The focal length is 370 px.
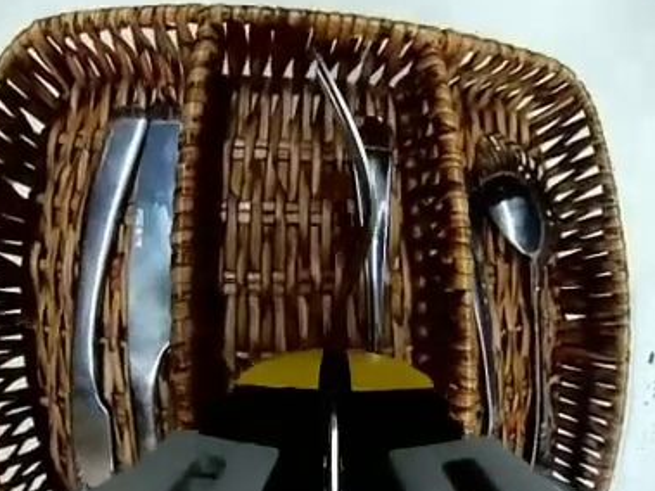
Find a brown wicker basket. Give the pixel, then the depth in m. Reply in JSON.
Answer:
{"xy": [275, 19], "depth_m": 0.105}

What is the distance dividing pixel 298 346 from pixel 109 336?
0.08 meters

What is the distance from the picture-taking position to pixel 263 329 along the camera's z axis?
135 mm

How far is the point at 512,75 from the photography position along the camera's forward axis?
133 millimetres

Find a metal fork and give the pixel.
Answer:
(339, 109)

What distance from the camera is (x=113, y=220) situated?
5.03 inches

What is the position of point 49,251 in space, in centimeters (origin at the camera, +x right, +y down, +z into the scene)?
(-11.7, 0.8, 12.2)

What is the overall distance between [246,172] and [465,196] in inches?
3.31

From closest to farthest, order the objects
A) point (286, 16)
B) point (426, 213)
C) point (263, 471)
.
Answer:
point (263, 471) → point (286, 16) → point (426, 213)

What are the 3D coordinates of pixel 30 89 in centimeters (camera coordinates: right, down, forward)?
(-12.5, -5.8, 10.3)

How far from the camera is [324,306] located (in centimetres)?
14.1

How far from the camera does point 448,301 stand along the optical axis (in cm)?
11.4

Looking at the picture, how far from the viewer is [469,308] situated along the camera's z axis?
0.349 feet

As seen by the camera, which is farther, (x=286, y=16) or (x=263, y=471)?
(x=286, y=16)

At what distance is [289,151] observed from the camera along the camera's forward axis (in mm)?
145

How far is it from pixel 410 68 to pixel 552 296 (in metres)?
0.13

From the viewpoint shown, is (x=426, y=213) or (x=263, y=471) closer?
(x=263, y=471)

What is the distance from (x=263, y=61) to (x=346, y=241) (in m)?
0.08

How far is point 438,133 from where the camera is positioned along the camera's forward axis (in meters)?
0.11
